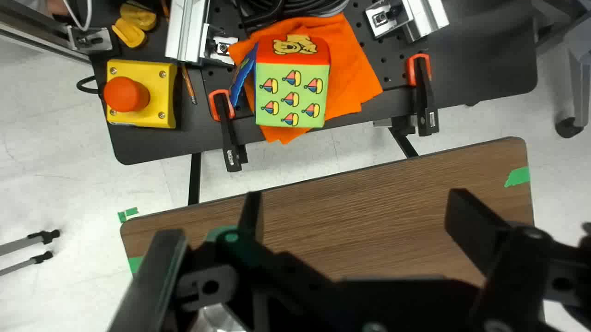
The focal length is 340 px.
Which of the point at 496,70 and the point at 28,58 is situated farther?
the point at 28,58

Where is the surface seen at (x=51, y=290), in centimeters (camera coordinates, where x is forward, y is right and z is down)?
(124.9, -90.6, 45.3)

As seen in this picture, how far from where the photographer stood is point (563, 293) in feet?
0.377

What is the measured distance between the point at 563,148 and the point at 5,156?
1.990 meters

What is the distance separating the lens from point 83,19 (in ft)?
1.468

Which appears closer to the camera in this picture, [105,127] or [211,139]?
[211,139]

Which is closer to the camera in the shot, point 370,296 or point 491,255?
point 370,296

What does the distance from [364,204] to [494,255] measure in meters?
0.405

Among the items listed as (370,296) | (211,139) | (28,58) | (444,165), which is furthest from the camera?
(28,58)

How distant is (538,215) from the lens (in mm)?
1289

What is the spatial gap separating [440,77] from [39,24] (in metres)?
0.509

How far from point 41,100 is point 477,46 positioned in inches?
51.40

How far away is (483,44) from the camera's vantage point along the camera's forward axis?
1.586 ft

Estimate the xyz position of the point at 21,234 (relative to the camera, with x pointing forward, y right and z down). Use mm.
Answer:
(1212, -985, 238)

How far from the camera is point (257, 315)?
0.321 feet

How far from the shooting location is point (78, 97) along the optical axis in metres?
1.152

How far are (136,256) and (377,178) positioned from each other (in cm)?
39.1

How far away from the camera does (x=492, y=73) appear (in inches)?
19.29

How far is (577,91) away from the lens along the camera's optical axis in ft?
3.664

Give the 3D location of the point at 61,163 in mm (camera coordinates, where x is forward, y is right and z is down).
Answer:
(1184, -825, -13)

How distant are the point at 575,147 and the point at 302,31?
4.262ft

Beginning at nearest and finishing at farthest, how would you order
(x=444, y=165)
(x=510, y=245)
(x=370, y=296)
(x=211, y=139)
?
(x=370, y=296)
(x=510, y=245)
(x=211, y=139)
(x=444, y=165)

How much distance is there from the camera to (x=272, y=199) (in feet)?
1.703
